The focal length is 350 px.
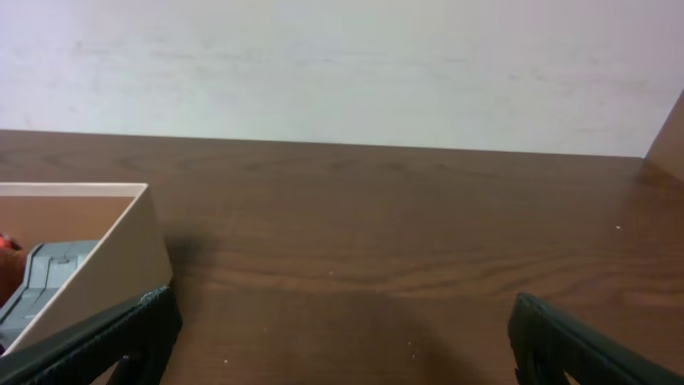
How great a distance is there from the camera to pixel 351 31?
1.700 feet

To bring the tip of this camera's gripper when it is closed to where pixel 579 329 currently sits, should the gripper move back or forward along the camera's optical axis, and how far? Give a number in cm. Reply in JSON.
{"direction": "back", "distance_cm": 2.4}

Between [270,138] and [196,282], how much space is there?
1.102 ft

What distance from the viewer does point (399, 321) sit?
29.5 cm

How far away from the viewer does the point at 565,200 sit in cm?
47.7

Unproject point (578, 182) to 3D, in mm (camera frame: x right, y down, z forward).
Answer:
(367, -13, 526)

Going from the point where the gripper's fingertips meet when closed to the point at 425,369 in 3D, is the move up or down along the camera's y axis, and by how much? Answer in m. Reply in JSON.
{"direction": "down", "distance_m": 0.099}

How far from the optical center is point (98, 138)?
1.923 feet

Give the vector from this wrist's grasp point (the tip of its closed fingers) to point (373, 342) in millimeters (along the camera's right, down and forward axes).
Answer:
(28, 86, 182)

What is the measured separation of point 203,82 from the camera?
559mm

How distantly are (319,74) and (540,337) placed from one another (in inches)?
20.65

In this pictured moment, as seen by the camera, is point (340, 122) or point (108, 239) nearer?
point (108, 239)

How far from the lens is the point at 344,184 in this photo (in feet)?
1.606

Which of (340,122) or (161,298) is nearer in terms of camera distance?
(161,298)

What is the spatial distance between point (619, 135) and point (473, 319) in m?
0.520

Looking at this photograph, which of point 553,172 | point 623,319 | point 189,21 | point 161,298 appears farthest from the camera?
point 553,172

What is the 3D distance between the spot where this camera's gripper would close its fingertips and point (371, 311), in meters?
0.221

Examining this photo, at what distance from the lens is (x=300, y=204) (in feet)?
1.442

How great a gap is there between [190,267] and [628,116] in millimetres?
709

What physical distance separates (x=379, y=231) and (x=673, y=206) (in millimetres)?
423

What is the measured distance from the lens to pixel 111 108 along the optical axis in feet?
1.910

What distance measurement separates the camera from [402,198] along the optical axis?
0.465 m

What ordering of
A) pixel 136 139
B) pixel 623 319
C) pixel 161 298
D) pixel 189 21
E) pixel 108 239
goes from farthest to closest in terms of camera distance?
pixel 136 139 > pixel 189 21 > pixel 623 319 > pixel 108 239 > pixel 161 298

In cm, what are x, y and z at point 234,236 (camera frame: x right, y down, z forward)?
(-11.5, 5.0, 38.2)

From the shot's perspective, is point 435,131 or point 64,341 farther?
point 435,131

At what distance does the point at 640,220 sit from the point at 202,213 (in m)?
0.552

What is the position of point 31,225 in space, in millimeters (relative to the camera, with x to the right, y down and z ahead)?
(-253, 28, 282)
